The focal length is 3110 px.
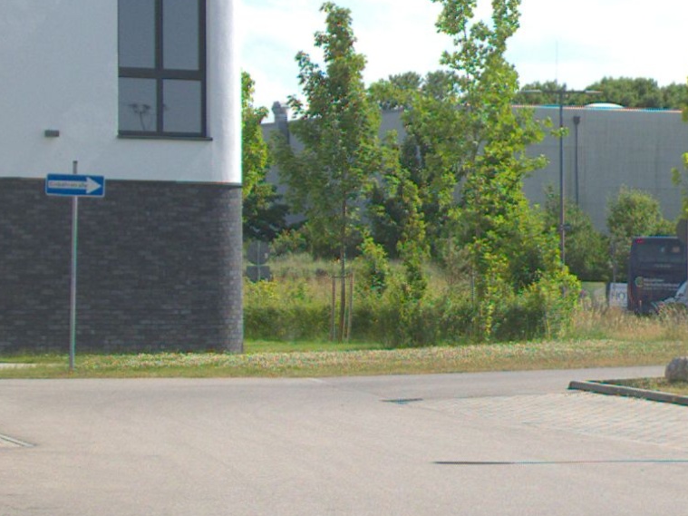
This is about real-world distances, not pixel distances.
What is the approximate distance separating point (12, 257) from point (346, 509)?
105 ft

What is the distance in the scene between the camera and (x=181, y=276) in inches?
2026

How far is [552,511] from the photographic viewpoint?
18.5 metres

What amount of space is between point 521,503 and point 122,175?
24425mm

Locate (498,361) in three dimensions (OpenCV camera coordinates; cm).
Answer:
(219, 147, 4429)

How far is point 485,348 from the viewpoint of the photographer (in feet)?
156

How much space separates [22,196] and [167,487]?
30.7m

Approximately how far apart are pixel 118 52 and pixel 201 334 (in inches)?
190

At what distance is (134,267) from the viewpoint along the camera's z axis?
50994mm

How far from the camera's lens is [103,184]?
4282 cm

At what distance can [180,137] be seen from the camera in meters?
51.5

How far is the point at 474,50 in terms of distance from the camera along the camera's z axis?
5535 centimetres

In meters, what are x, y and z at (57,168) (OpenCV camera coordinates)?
(-4.61, -1.43, 50.40)

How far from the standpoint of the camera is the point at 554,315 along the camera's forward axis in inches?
2149

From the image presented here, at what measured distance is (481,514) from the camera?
708 inches

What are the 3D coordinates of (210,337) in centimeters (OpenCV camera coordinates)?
(-220, 131, 5168)
